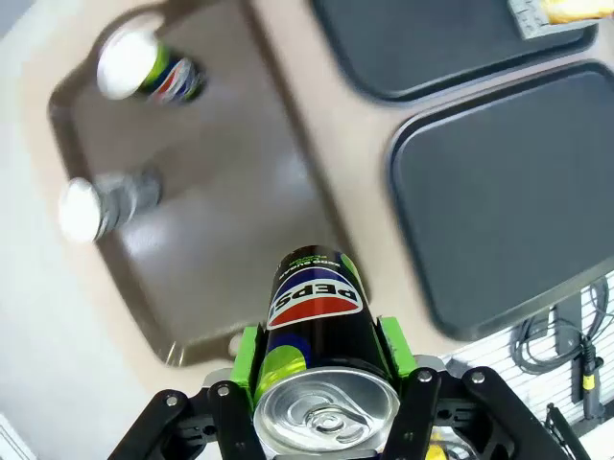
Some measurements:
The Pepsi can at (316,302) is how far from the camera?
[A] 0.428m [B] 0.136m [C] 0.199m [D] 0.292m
[B]
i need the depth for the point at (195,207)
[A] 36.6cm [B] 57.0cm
[A]
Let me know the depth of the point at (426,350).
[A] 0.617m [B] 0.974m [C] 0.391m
[C]
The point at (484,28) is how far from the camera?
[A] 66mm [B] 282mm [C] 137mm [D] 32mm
[B]
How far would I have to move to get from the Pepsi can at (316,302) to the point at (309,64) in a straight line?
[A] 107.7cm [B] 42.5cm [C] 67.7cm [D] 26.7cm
[D]
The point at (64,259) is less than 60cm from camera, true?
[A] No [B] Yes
[B]
